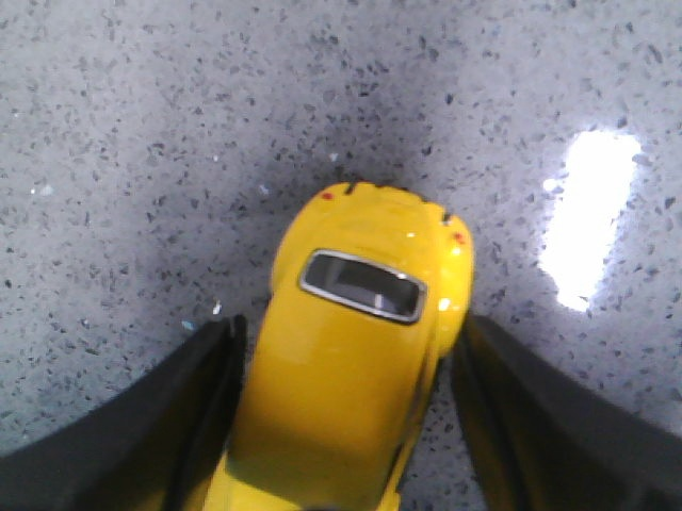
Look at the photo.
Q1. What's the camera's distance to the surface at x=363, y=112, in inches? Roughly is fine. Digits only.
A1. 5

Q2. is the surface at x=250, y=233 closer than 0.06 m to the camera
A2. No.

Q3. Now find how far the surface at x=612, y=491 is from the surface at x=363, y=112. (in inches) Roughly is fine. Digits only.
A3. 4

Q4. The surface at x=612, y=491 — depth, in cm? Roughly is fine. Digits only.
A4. 6

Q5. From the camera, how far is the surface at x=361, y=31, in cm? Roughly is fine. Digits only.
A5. 13

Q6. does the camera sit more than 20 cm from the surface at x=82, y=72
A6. No.

